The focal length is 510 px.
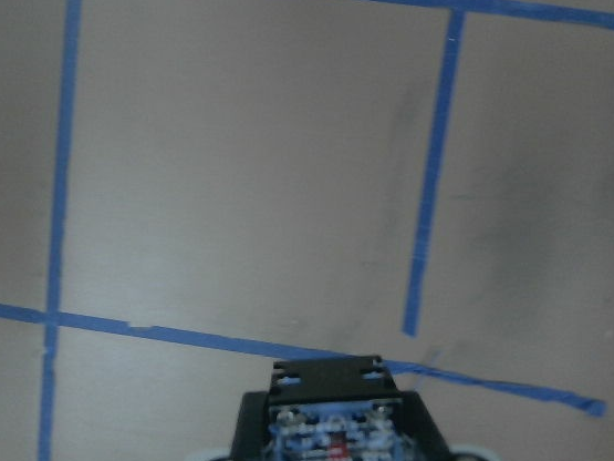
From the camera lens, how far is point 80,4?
32.9 cm

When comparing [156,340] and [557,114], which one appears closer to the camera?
[557,114]

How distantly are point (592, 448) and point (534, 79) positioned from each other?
0.250 metres

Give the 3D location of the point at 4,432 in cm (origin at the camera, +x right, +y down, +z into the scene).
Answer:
(-21.9, 14.7, 36.3)

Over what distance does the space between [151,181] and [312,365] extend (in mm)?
228

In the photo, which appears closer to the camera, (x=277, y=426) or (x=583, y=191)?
(x=277, y=426)

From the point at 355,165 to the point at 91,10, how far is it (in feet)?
0.652

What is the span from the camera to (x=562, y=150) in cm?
33.2

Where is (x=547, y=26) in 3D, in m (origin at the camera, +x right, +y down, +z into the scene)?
(0.149, -0.127, 0.324)

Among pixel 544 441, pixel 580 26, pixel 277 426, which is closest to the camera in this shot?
pixel 277 426

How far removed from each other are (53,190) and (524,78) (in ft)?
1.038

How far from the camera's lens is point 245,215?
0.342 m

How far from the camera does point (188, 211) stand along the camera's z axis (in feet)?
1.123

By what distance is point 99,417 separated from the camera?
35.9 centimetres

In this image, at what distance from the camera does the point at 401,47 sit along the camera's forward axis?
32.8 cm

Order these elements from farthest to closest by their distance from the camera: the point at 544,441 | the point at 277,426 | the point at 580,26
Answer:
1. the point at 544,441
2. the point at 580,26
3. the point at 277,426

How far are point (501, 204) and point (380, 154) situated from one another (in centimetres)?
8.5

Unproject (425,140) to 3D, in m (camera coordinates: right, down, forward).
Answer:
(0.076, -0.058, 0.334)

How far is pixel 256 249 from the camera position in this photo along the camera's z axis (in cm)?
34.4

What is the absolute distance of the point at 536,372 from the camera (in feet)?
1.143

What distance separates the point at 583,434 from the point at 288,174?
0.876 feet

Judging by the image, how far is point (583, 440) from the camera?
0.352 metres
